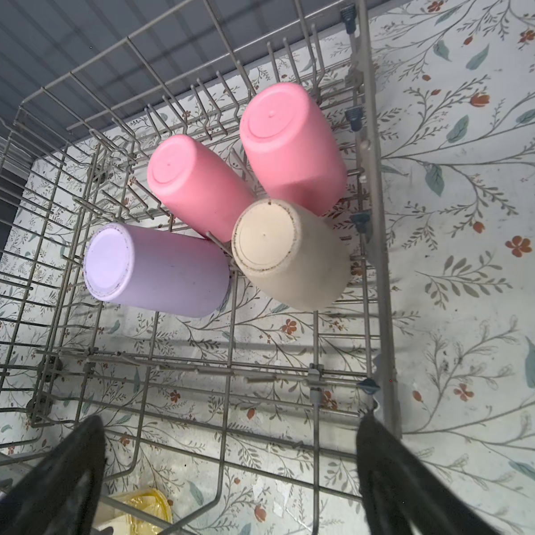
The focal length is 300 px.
Centering the claw on the beige cup near <286, 254> means moving it four centimetres to the right and zero centimetres up.
Straight-line range from the fingertips to the lilac cup near <151, 269>: seventeen centimetres.
Measured from the camera, the beige cup near <286, 254> is nineteen centimetres away.
